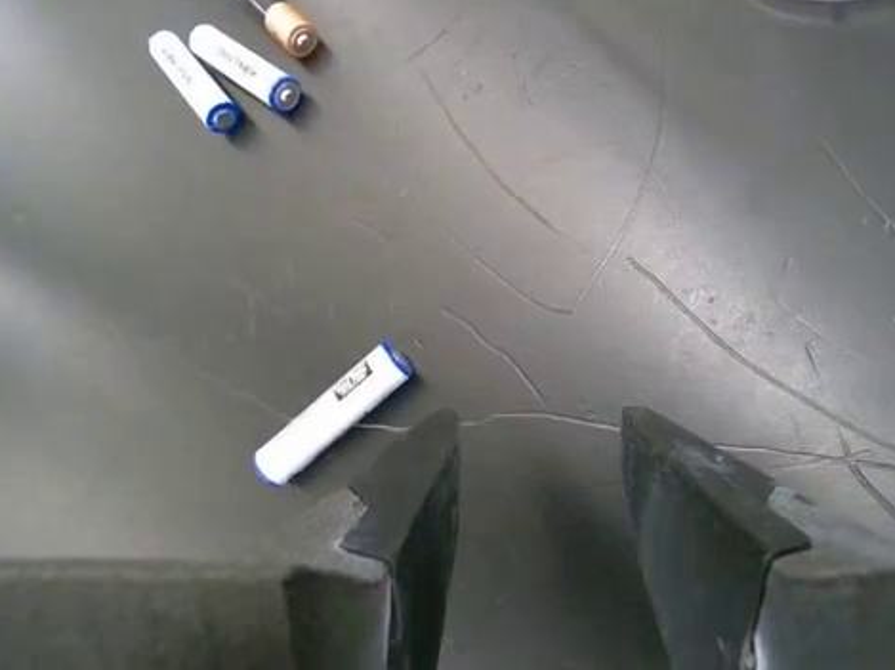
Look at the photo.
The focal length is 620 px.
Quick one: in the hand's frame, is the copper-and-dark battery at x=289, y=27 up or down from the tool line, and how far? Move 7.5 cm up.
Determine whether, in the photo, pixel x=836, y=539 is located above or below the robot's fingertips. Pixel x=836, y=539 appears below the robot's fingertips in the photo.
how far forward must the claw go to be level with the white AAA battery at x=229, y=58 10.2 cm ahead.
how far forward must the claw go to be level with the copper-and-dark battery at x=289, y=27 10.1 cm ahead.
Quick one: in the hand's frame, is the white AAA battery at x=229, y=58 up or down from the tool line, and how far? Go 6.7 cm up.
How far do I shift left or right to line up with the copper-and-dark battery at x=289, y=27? My estimate is 6.4 cm to the left.
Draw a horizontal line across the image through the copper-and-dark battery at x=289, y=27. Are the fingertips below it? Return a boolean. True.
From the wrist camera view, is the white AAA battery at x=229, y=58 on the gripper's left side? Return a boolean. True
